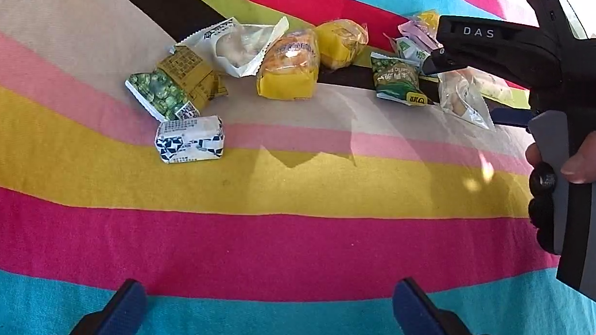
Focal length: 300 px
> When the green-yellow pea packet seen at 174,88 is dragged toward the photo's centre, which side of it trails, right or left?
left
> Turning the image 90 degrees counterclockwise, in which half would the green-yellow pea packet seen at 174,88 land, bottom or top?
bottom
